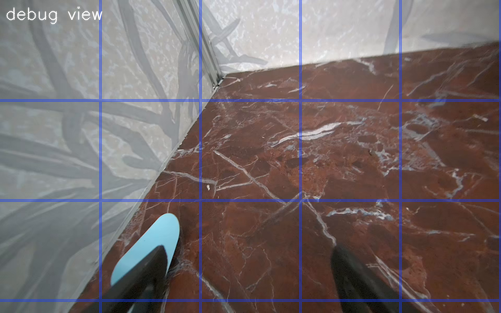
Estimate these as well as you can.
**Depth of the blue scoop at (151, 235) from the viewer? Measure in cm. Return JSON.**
{"estimate_cm": 19.7}

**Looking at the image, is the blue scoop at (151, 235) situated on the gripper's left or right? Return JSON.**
{"estimate": "left"}

